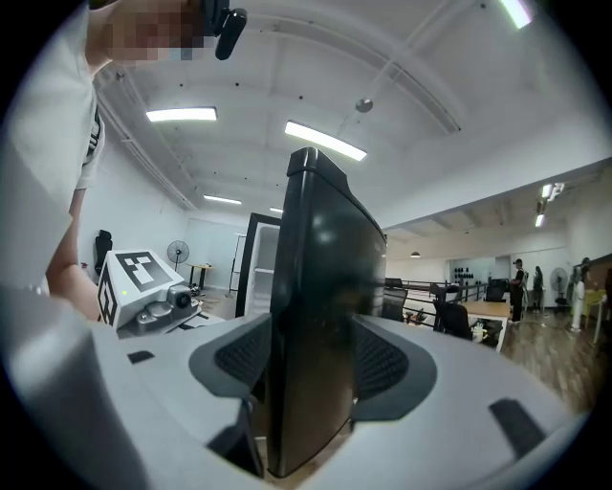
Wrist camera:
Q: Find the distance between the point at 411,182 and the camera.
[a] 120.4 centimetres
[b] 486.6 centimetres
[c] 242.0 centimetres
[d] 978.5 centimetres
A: c
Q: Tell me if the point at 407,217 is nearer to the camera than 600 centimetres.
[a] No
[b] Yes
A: b
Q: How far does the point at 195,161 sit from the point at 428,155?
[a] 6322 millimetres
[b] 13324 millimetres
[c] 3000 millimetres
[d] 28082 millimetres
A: a
